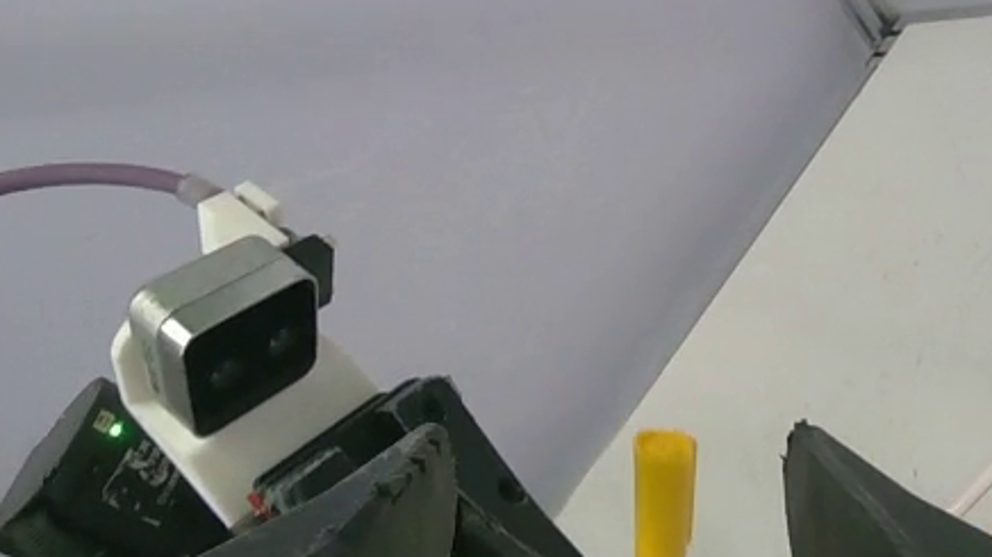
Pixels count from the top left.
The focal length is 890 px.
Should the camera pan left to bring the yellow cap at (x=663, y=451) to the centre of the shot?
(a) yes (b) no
b
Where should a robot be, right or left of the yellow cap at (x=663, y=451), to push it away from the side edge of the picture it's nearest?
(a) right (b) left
a
